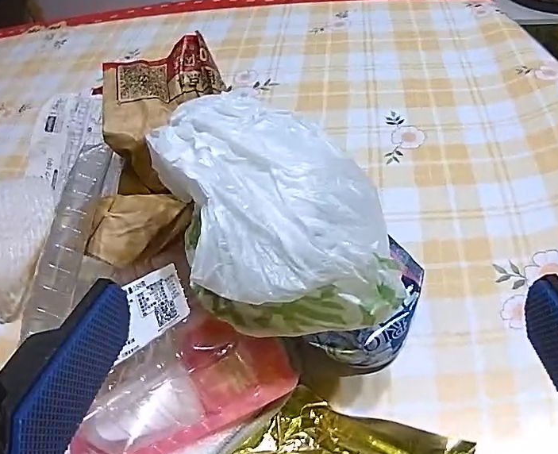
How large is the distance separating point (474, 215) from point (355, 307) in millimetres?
190

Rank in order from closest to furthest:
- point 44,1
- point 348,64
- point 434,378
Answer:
point 434,378 → point 348,64 → point 44,1

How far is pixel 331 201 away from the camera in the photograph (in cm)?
22.4

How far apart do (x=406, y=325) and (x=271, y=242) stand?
4.99 inches

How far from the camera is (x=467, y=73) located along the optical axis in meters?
0.460

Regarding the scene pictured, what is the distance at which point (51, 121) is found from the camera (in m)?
0.412

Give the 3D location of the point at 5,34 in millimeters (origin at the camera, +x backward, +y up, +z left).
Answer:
(-709, 309, 487)

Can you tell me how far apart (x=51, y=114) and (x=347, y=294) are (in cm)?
34.6

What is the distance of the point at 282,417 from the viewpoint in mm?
266

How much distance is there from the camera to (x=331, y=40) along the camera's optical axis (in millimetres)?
535

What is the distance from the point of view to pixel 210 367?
25.3cm

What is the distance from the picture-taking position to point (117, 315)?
0.113 meters

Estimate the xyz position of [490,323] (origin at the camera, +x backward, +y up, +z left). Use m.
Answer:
(-0.291, -0.066, -0.133)

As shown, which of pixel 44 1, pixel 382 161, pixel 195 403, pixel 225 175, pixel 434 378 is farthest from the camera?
pixel 44 1

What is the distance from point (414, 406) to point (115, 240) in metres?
0.205

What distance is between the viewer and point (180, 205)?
1.034ft

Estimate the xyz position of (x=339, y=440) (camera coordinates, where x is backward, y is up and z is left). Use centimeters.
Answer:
(-24.9, -11.8, -3.0)

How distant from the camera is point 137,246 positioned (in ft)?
0.985

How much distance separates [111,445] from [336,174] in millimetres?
189

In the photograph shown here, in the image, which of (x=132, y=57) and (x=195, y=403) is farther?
(x=132, y=57)

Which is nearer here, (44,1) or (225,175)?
(225,175)

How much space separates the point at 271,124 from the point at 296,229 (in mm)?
79
